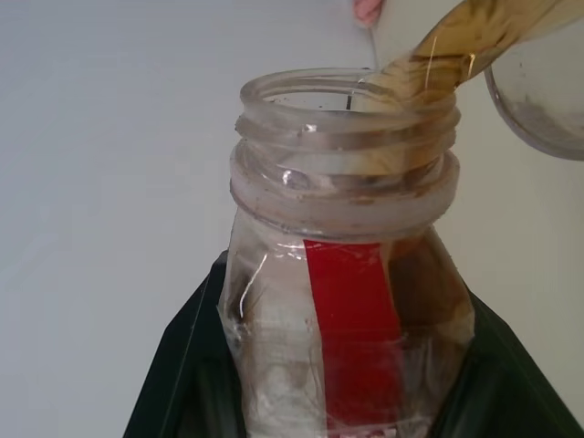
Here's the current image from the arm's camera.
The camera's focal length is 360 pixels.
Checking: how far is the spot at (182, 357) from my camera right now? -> 61 millimetres.
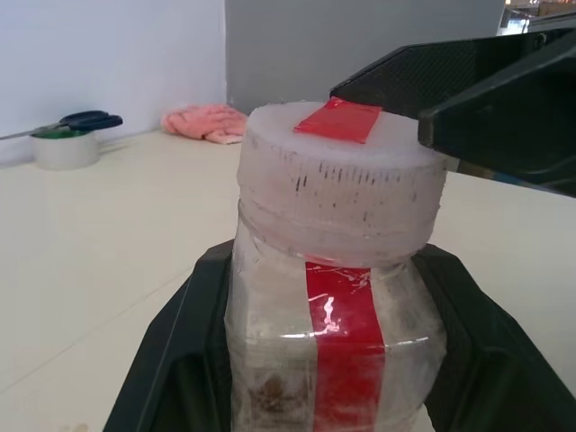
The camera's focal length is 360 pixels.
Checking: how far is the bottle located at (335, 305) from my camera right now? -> 60 millimetres.
